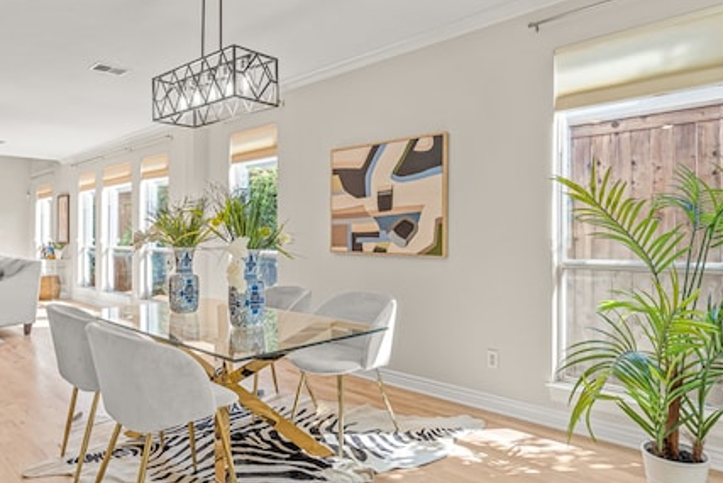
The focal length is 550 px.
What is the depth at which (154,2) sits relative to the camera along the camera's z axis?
3221 millimetres

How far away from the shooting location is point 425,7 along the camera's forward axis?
336 centimetres

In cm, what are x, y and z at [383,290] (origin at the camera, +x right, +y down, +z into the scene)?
(17, 37, 418)

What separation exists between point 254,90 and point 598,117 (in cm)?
189

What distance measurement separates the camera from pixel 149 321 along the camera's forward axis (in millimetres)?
2852

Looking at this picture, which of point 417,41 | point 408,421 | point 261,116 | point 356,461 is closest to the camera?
point 356,461

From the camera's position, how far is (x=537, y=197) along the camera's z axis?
3275 millimetres

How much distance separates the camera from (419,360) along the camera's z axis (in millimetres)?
3930

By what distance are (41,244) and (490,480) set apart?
33.8ft

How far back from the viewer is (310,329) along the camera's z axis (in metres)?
2.56

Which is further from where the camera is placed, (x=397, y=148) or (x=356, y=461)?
(x=397, y=148)

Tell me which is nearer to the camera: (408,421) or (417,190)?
(408,421)

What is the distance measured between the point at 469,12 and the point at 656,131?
1328 millimetres

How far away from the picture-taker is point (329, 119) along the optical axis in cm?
459

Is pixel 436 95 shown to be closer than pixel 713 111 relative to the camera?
No

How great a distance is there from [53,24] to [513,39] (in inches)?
115

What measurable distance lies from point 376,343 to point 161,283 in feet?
16.1

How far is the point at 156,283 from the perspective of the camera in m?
7.17

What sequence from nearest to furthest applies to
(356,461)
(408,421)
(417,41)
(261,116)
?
(356,461)
(408,421)
(417,41)
(261,116)

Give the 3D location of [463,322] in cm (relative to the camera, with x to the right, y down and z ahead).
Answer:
(67, 54, 367)

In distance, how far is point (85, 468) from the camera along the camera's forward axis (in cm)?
262

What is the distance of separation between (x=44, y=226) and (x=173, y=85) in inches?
353

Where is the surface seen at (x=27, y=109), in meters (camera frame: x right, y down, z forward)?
(-3.58, -1.42, 5.99)
